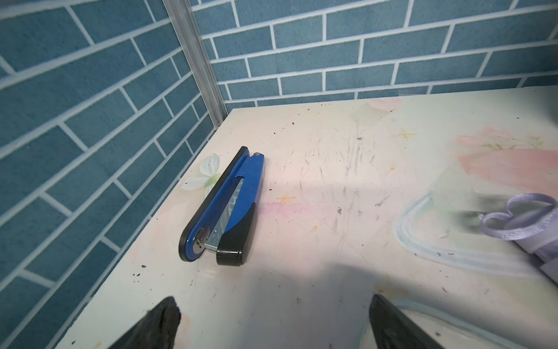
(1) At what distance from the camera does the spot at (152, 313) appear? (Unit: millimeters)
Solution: 97
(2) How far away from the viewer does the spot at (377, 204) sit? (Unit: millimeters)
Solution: 213
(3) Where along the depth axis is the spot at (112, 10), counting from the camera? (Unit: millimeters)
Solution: 280
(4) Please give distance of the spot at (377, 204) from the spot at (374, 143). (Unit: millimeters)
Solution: 108
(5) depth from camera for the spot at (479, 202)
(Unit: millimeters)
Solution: 193
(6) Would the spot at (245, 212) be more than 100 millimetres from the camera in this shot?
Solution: yes
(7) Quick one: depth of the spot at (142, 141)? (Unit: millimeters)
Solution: 335
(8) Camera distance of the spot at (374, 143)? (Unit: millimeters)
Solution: 282
